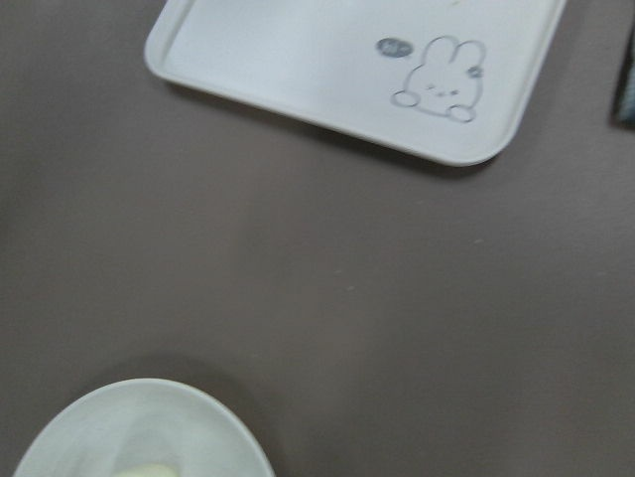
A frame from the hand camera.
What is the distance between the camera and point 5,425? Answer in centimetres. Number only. 34.3
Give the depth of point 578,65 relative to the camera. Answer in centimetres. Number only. 31.5
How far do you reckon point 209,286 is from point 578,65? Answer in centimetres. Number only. 30.2
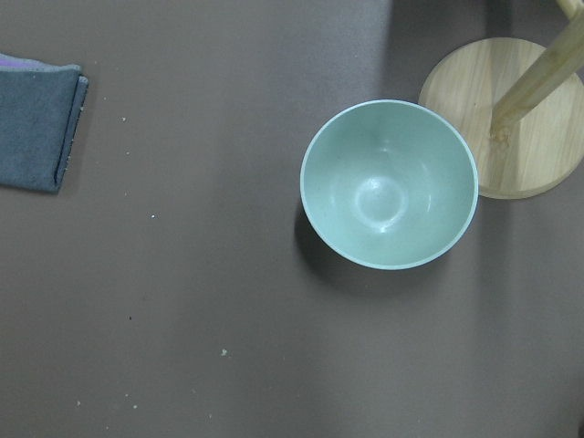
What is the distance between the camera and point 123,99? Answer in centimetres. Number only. 41.0
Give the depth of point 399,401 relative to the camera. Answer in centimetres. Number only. 34.5
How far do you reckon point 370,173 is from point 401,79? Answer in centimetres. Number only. 10.0
